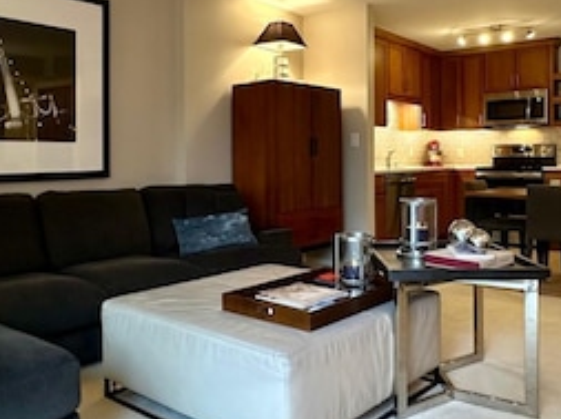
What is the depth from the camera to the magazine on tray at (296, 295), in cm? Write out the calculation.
Edges: (256, 298), (348, 294)
Real span parallel to the image plane ≈ 36.6 cm
Apparent span = √((348 - 256)² + (298 - 294)²) = 92 px
Focal length ≈ 590 px
Distance = focal length · real span / apparent span = 590 · 36.6 / 92 = 234.7 cm
